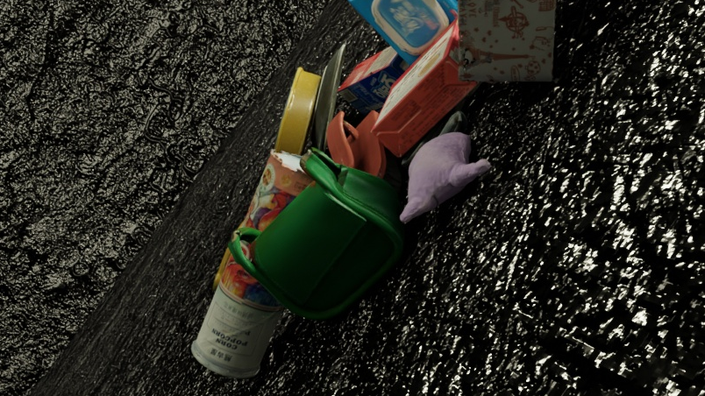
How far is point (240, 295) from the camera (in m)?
0.74
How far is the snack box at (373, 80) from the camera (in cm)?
105.6
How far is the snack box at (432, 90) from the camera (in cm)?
82.6
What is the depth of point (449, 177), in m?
0.66
